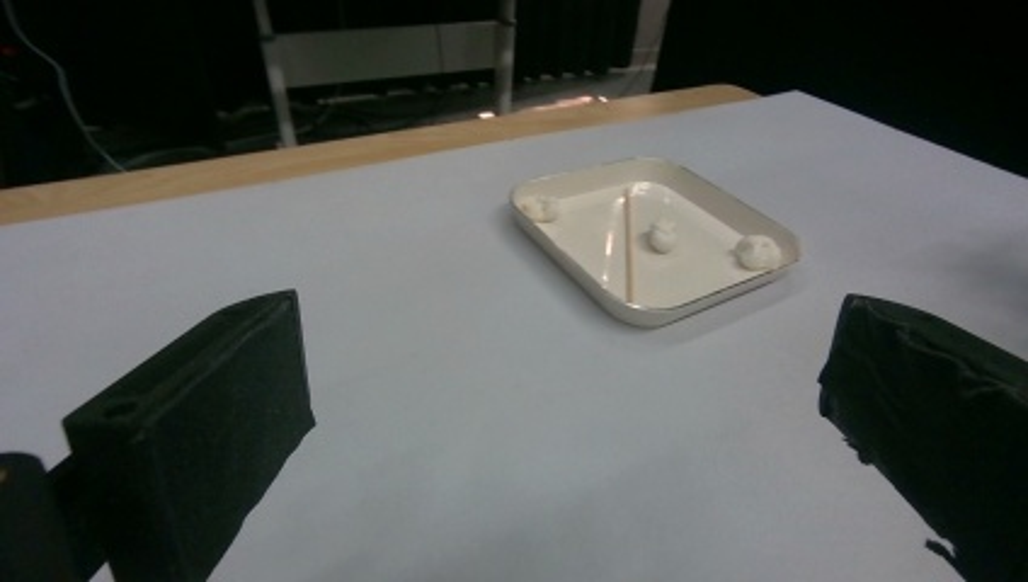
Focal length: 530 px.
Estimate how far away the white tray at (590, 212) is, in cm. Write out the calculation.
Actual span ≈ 15.6 cm
Edges: (541, 177), (739, 295)
Apparent span = √((739 − 541)² + (295 − 177)²) = 230 px
Depth = focal length × actual span / apparent span = 530 × 15.6 / 230 = 35.9 cm
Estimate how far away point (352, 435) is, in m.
0.225
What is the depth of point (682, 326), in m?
0.293
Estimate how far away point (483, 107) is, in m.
2.162
